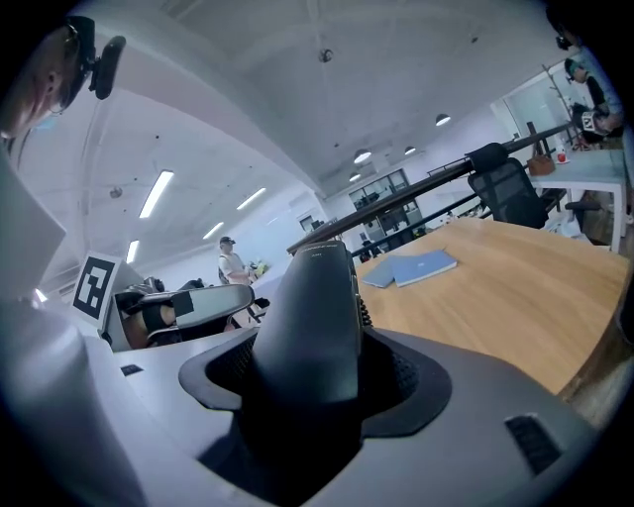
Question: Determine whether the telephone near (315, 318) is positioned farther from the camera than the spot at (315, 157). Write 1 for yes and 0 for no.
Answer: 0

Question: Determine whether the spot at (267, 341) is positioned farther from the camera than the spot at (392, 215). Write 1 for yes and 0 for no.
Answer: 0

Question: Determine whether the spot at (322, 260) is positioned farther from the camera than the spot at (344, 135). Write 1 for yes and 0 for no.
Answer: 0

Question: Determine whether the spot at (182, 228) is positioned farther from the camera than the spot at (196, 187). Write 1 for yes and 0 for no.
Answer: 1

